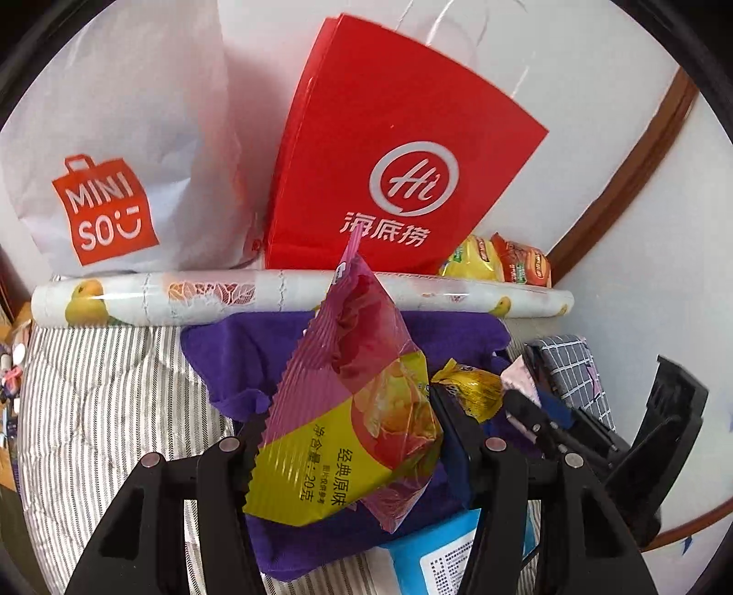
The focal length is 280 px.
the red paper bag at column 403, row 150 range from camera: 20 cm
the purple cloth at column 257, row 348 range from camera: 24 cm
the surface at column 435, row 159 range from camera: 21 cm
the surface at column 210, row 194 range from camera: 18 cm
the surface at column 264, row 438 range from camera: 8 cm
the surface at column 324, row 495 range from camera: 7 cm
